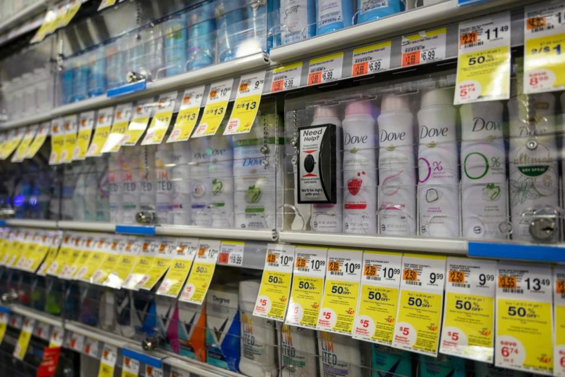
The yellow price tag at x=420, y=304 nearer to the lens than the teal packaged product at x=223, y=328? yes
Not the pixel distance, the real one: how far is the teal packaged product at x=223, y=328 from the yellow price tag at x=420, y=304? (Unit: millimeters) A rough figure will do. Close to 333mm.
Which one is more in the foreground, the white bottle at x=438, y=165 or the surface at x=174, y=49? It looks like the white bottle at x=438, y=165 is nearer.
